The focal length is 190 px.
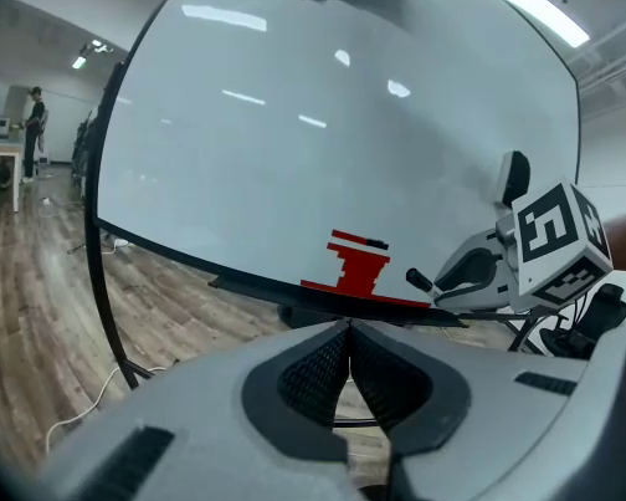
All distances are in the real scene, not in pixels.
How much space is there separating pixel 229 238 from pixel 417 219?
302 mm

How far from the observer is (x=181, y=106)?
221 mm

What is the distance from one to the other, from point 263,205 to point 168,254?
0.636ft

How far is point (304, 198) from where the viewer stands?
0.870ft

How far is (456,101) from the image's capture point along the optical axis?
202 mm

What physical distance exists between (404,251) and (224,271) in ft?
0.973

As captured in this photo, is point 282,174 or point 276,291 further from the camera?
point 276,291

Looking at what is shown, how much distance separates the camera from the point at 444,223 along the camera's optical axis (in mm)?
272

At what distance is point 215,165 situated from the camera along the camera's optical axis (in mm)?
252

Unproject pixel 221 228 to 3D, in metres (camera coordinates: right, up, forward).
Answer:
(-0.142, 0.032, 0.281)

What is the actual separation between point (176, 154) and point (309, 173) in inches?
8.51

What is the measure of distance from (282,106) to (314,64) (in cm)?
8.4

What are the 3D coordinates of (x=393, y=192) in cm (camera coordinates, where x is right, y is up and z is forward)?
(12.1, 8.8, 25.9)

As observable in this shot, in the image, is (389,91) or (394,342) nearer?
(394,342)

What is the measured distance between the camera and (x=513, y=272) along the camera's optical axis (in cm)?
12.4

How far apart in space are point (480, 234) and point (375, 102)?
23.9 centimetres

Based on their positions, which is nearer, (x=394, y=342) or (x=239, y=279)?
(x=394, y=342)

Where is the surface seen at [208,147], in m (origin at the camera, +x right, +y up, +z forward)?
(-0.162, 0.149, 0.243)

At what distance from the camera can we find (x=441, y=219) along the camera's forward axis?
27.0cm

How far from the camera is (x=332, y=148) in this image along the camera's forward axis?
24.2 centimetres

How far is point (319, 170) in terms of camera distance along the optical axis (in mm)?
252
